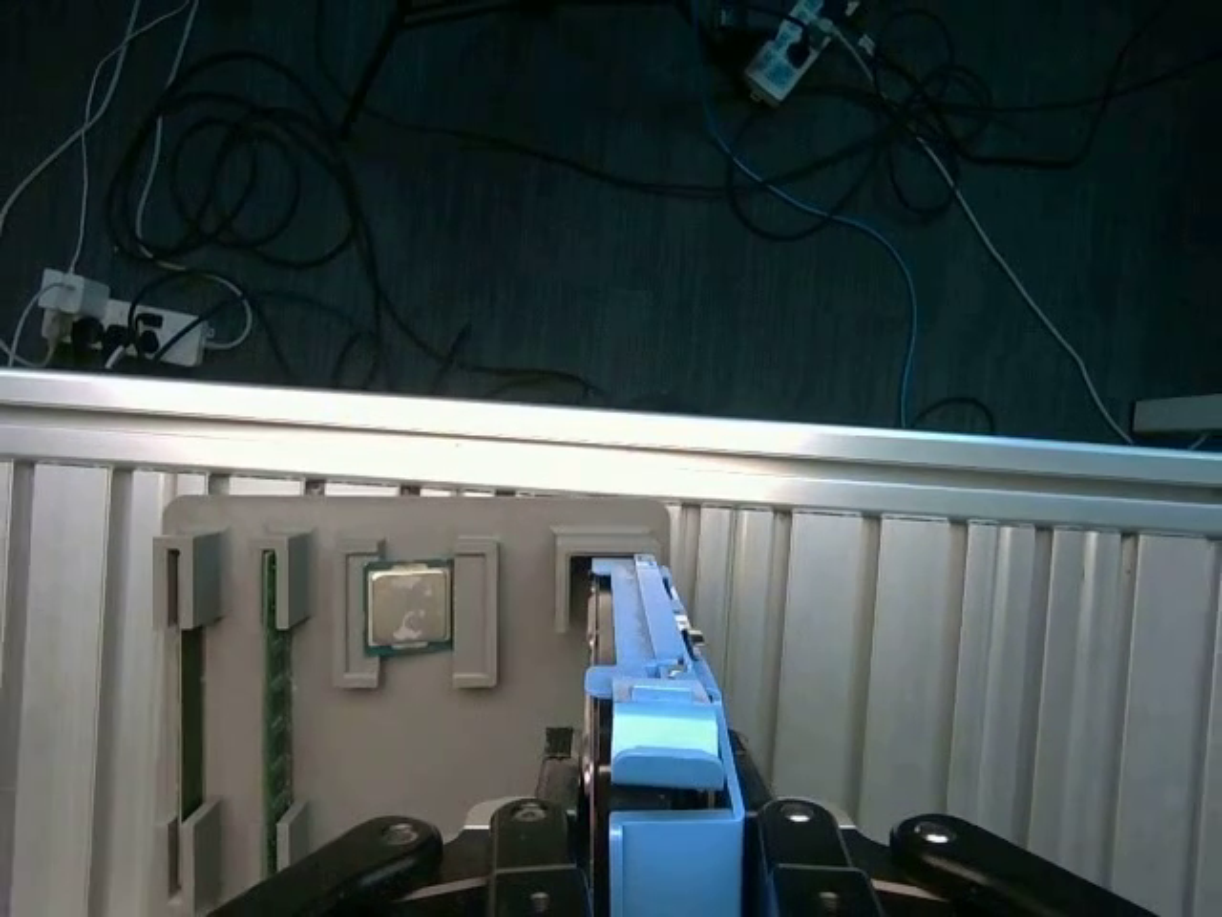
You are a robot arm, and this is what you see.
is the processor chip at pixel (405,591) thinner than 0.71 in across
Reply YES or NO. NO
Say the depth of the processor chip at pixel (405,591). 12 in
